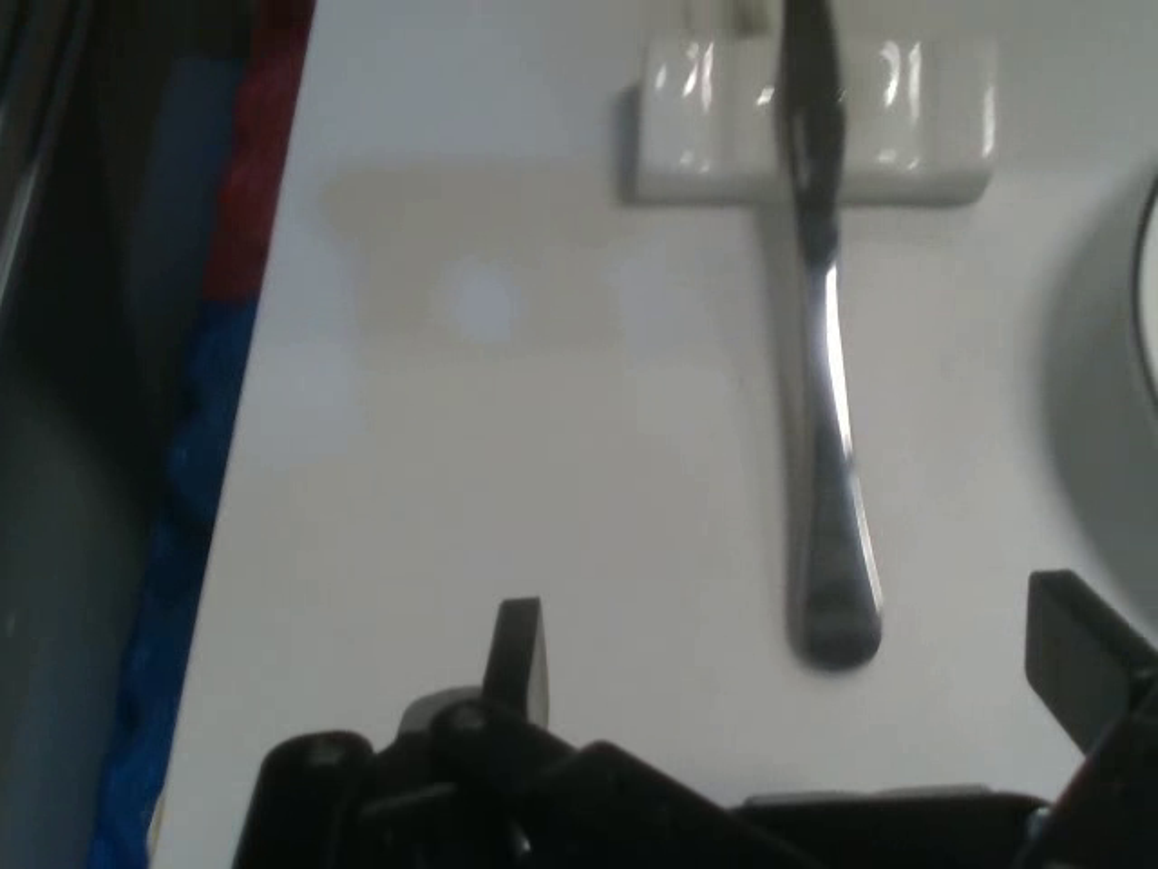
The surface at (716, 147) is 1.6 centimeters above the work surface.
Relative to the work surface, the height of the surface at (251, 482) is 0.0 centimeters.
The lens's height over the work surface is 28.9 centimeters.
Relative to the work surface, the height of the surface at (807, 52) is 2.4 centimeters.
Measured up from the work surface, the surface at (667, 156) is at 1.5 centimeters.
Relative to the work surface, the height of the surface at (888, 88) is 1.9 centimeters.
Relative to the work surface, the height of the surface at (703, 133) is 1.6 centimeters.
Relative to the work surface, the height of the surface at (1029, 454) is 0.0 centimeters.
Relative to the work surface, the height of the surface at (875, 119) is 1.8 centimeters.
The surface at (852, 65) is 2.1 centimeters above the work surface.
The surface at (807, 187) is 1.5 centimeters above the work surface.
